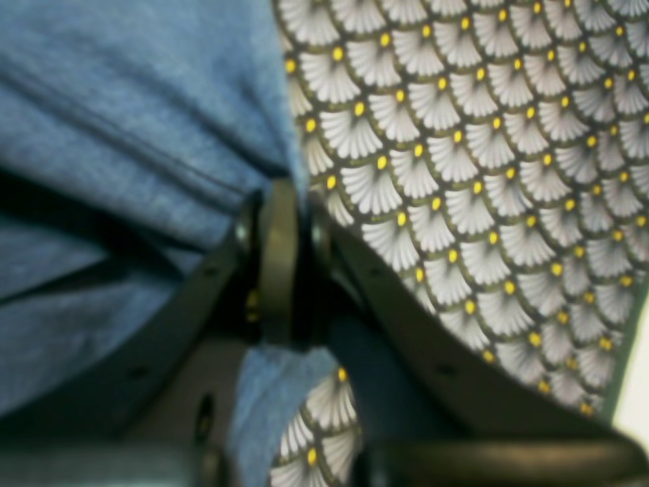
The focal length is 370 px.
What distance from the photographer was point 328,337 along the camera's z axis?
0.10 metres

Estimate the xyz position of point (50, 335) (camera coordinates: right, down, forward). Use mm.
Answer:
(-92, 31, 116)

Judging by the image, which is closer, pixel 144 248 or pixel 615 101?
pixel 144 248

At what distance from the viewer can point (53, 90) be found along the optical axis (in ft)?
0.38

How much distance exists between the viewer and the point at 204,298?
0.07m

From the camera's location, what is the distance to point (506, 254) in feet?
0.69

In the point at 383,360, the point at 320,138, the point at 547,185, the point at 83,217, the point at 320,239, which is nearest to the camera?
the point at 383,360

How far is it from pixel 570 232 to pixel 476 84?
102 millimetres

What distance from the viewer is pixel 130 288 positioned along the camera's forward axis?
129 millimetres

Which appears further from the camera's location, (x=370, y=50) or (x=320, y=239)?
(x=370, y=50)

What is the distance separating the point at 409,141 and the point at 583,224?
0.12 m

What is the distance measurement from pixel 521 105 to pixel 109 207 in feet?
0.72

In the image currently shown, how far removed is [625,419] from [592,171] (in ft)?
0.50

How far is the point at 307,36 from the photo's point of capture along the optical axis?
176 mm

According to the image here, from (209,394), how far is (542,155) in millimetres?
227

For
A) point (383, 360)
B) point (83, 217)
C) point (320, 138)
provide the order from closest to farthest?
point (383, 360), point (83, 217), point (320, 138)

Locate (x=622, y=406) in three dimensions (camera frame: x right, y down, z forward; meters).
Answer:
(0.179, 0.098, 0.235)

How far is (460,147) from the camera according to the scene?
0.20 m

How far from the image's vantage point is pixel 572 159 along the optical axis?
23.1 centimetres

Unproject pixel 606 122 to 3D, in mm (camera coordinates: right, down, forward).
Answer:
(169, -73, 236)

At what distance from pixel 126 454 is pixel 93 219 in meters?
0.11

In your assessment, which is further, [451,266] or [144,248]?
[451,266]

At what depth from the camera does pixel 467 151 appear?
206mm
